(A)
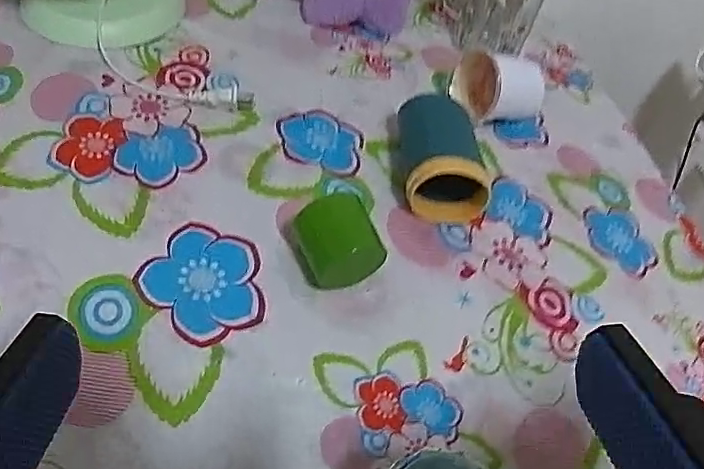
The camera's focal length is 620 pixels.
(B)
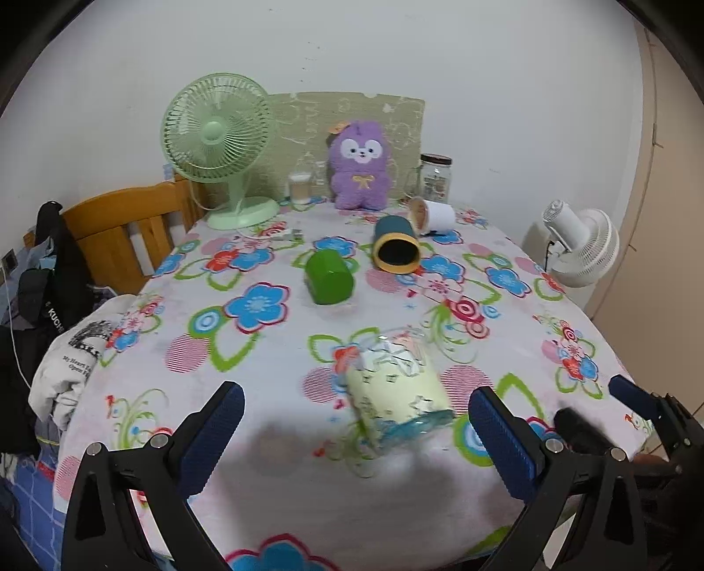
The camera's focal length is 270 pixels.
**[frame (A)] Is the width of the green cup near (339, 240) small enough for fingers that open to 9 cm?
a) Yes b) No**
a

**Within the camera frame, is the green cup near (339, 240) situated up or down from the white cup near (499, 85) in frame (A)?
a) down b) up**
a

